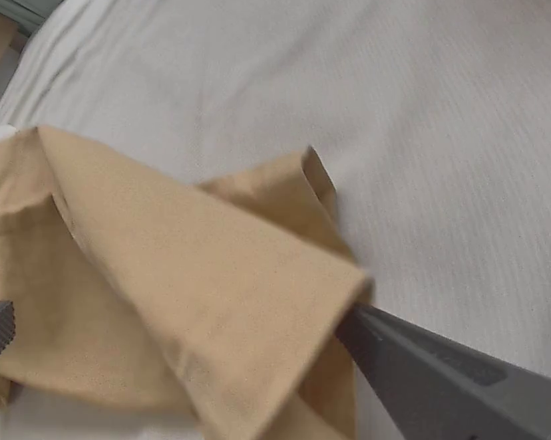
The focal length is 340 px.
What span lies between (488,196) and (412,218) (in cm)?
3.2

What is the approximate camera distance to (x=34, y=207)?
0.143m

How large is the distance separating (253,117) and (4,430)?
0.399 meters

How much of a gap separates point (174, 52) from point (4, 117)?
80.2cm

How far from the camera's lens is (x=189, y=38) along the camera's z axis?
1.018ft

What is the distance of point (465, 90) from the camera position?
0.502 ft

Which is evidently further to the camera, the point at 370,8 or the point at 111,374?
the point at 370,8

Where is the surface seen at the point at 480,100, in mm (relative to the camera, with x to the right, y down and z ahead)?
(96, -48, 148)

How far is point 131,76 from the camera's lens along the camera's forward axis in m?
0.359

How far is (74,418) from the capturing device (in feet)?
0.763

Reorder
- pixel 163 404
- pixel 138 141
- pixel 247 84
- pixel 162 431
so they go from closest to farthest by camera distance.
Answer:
pixel 163 404, pixel 162 431, pixel 247 84, pixel 138 141

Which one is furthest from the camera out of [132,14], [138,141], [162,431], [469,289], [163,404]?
[132,14]

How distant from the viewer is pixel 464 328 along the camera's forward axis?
13.0 cm

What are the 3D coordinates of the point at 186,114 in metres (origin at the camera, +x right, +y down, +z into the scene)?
(-0.072, -0.087, 0.273)

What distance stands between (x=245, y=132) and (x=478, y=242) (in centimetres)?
15.2

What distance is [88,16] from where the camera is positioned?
1.985ft

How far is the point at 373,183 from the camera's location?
169 millimetres

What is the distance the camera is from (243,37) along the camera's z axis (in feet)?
0.859

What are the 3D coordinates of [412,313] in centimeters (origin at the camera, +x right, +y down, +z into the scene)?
(5.6, 3.8, 14.3)

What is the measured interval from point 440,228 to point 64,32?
3.174 feet

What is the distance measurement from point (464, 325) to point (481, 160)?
2.57 inches

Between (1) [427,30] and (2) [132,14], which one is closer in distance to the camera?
(1) [427,30]

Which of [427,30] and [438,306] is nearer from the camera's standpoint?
[438,306]
